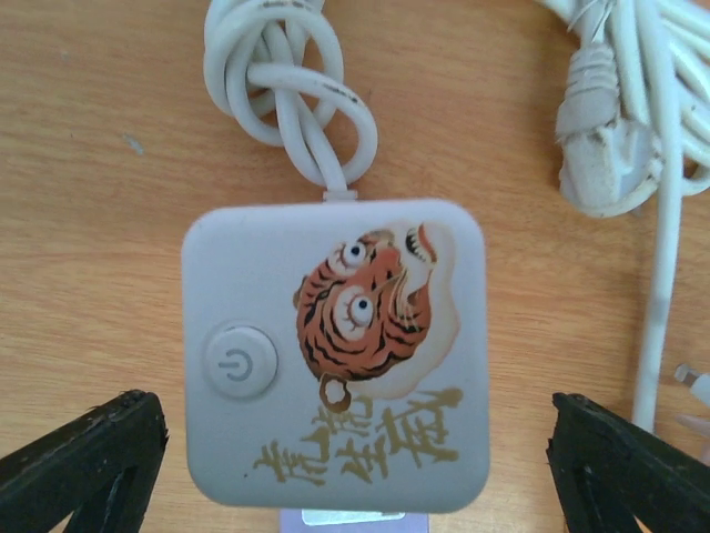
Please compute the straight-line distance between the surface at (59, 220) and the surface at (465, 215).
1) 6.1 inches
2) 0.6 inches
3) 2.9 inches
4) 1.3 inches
1
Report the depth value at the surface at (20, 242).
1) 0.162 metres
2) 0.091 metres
1
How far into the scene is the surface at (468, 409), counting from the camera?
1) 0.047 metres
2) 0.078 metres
2
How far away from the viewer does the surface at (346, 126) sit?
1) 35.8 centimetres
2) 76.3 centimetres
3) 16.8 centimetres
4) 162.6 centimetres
3
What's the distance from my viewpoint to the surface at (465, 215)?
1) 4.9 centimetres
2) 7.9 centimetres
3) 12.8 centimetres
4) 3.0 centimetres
2
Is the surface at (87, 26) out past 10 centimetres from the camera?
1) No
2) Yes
2
